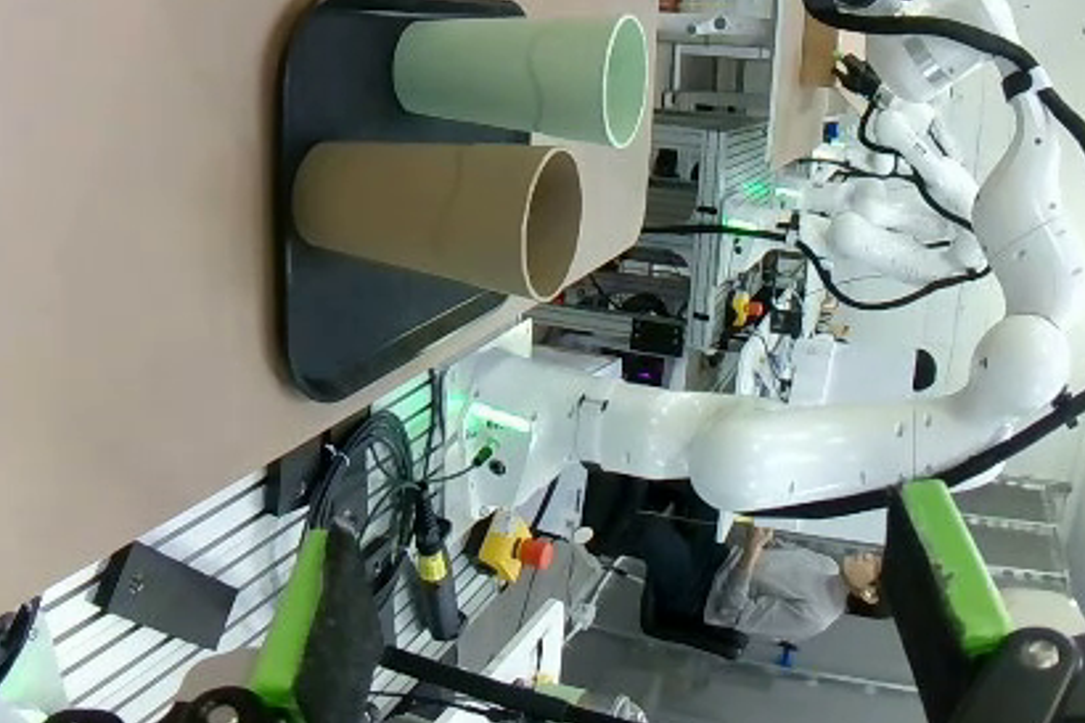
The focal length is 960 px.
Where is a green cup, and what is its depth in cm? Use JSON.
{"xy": [567, 78], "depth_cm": 58.1}
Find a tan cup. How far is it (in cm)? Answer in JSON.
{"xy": [472, 215], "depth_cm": 50.1}
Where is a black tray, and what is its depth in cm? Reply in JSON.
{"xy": [355, 321], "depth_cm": 64.2}
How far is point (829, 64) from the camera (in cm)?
270.7
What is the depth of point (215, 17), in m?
0.48
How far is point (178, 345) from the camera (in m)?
0.48
